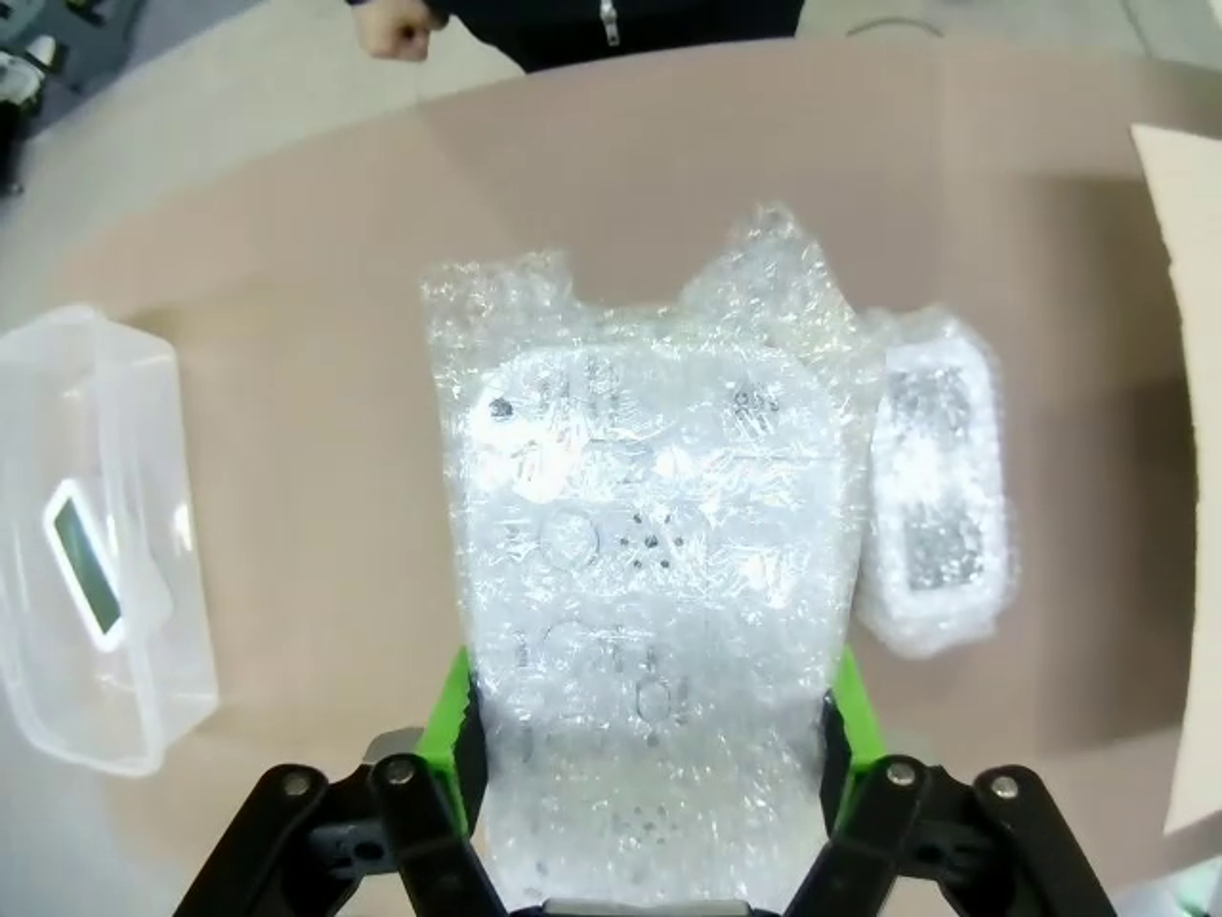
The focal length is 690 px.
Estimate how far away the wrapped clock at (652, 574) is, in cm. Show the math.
True size ≈ 7.2 cm
Opposite edges: (461, 598), (859, 550)
Size in the image = sqrt((859 - 461)^2 + (598 - 550)^2) = 401 px
Distance from the camera = focal length * true size / size in the image = 690 * 7.2 / 401 = 12.4 cm
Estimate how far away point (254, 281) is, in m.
0.440
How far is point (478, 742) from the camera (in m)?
0.121
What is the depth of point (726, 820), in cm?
12.4
